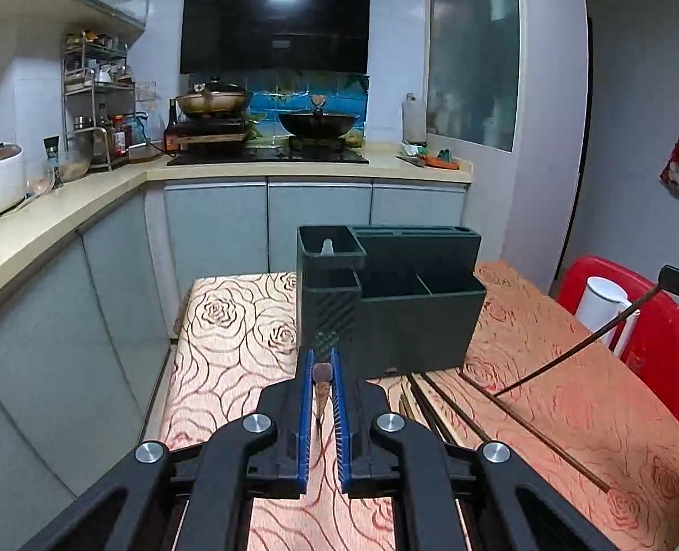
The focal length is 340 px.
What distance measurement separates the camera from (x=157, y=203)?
1.052 m

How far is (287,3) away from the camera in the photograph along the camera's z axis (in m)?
1.135

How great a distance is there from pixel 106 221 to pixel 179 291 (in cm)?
51.1

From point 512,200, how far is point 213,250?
103.9cm

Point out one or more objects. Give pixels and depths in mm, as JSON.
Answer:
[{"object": "rose-pattern cloth", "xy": [230, 328], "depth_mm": 456}, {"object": "dark green utensil organizer", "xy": [401, 316], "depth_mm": 348}]

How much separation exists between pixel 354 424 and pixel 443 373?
0.354m

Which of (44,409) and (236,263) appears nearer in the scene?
(44,409)

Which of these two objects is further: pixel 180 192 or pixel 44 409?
pixel 180 192

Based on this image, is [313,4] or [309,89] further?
[309,89]

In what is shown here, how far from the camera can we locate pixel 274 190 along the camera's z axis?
1.111m

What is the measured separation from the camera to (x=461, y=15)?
1.065 m

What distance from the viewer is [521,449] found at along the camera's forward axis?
11.44 inches

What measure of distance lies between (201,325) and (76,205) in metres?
0.516

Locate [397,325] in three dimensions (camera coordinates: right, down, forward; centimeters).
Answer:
(6.1, 5.3, 35.4)

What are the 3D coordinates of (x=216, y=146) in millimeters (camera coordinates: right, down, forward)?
(-498, -529, 1264)

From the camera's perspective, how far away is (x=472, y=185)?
3.911 feet

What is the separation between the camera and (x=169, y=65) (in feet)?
4.125

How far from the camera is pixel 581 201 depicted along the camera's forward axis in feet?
6.450
